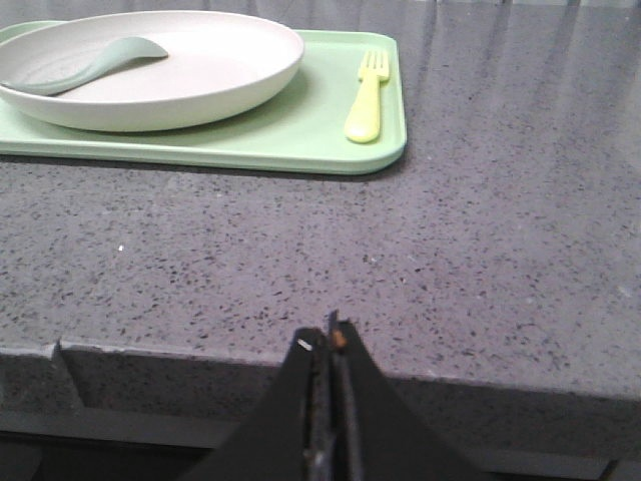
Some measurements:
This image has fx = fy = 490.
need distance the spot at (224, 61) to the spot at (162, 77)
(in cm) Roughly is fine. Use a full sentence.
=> In the real scene, the spot at (224, 61) and the spot at (162, 77) are separated by 6 centimeters, point to point.
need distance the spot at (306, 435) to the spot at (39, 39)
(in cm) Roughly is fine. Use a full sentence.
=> In the real scene, the spot at (306, 435) and the spot at (39, 39) are separated by 44 centimeters, point to point.
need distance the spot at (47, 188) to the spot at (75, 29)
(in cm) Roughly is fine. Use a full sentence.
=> In the real scene, the spot at (47, 188) and the spot at (75, 29) are separated by 22 centimeters, point to point.
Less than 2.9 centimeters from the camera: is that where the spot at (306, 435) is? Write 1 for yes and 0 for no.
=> 0
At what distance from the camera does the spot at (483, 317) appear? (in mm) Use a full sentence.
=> From the viewpoint of this photo, the spot at (483, 317) is 195 millimeters away.
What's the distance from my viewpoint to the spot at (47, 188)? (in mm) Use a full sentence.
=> The z-distance from the camera to the spot at (47, 188) is 271 millimeters.
